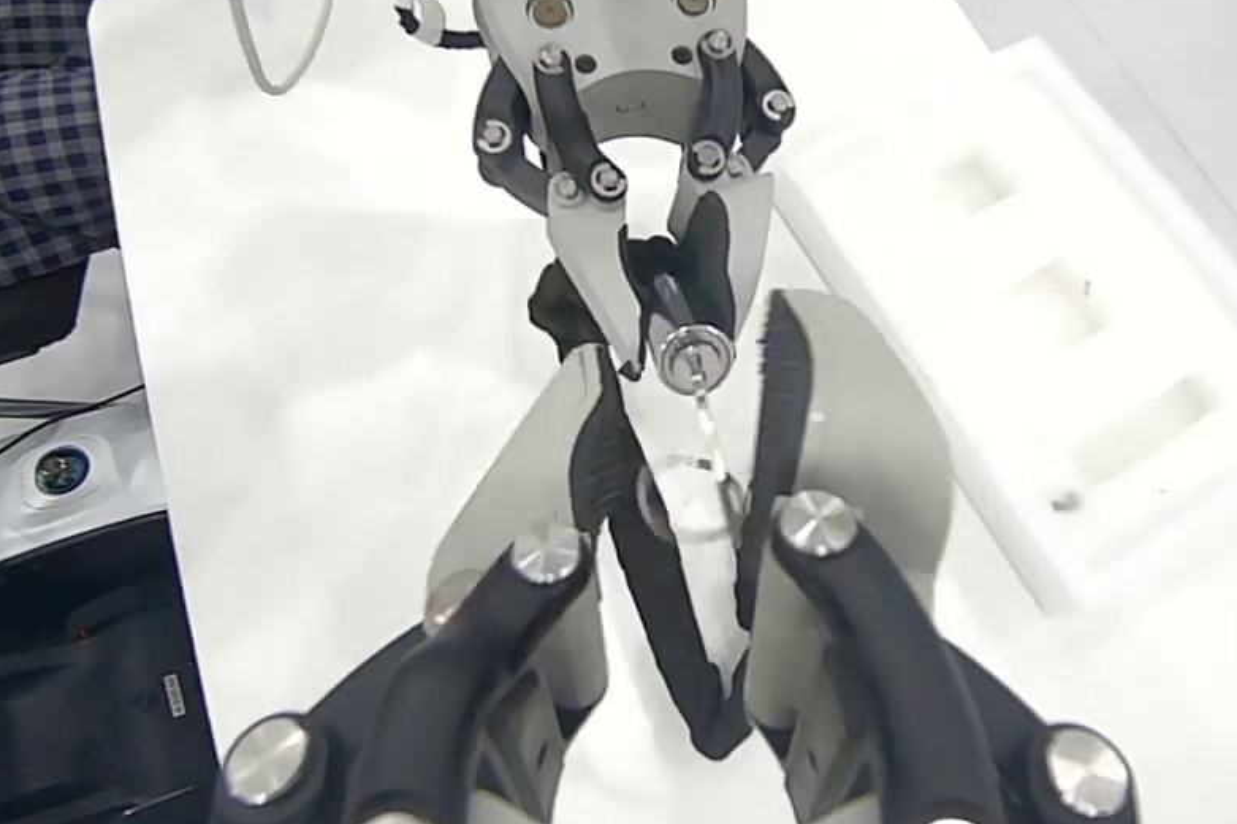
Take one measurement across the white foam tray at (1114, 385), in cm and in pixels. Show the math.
Physical size: about 30.9 cm
Edge pixels: (912, 100), (1211, 532)
Apparent size = sqrt((1211 - 912)^2 + (532 - 100)^2) = 525 px
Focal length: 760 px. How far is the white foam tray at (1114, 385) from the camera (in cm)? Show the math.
Distance from the camera = focal length * physical size / apparent size = 760 * 30.9 / 525 = 44.7 cm
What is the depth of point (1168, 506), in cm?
39.8
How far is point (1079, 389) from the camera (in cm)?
42.3
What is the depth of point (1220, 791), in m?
0.381
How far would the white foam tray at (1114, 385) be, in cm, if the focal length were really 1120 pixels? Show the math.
Distance from the camera = focal length * physical size / apparent size = 1120 * 30.9 / 525 = 65.9 cm
